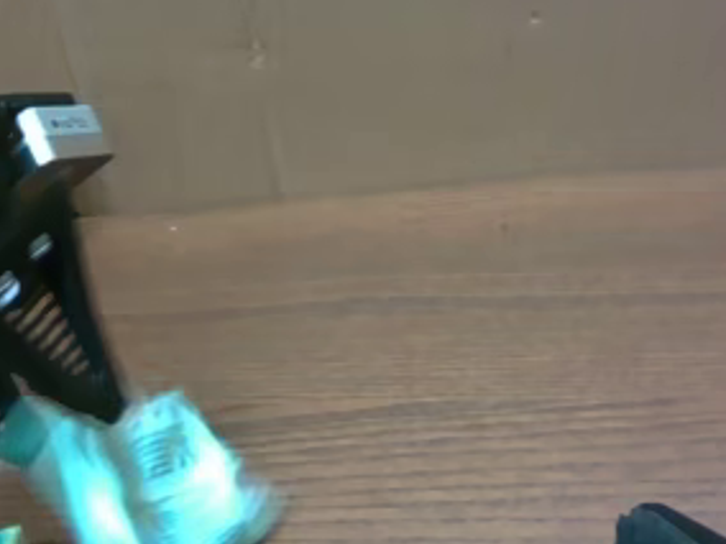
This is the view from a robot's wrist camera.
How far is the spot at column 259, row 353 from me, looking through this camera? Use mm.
Approximately 464 mm
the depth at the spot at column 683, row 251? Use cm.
Approximately 50.7 cm
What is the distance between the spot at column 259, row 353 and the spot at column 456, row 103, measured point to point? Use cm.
Approximately 24.8 cm
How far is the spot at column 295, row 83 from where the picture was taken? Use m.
Approximately 0.607 m
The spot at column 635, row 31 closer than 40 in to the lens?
Yes
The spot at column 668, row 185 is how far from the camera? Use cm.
Approximately 58.7 cm
